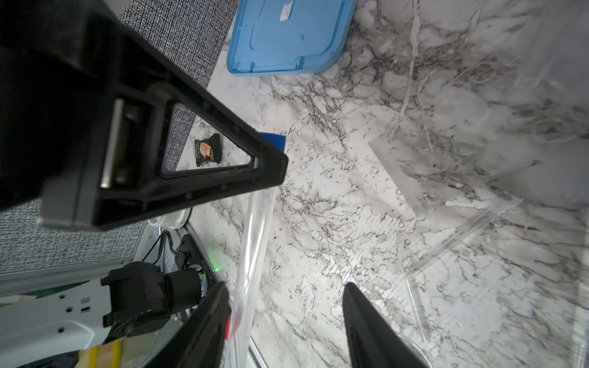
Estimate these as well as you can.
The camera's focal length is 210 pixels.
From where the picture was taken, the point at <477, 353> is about 17 cm away.
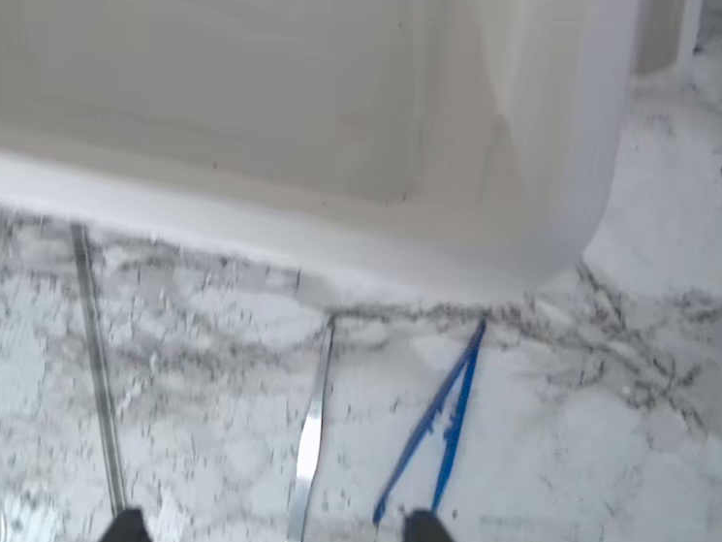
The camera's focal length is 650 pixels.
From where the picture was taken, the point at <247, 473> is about 35 cm away.
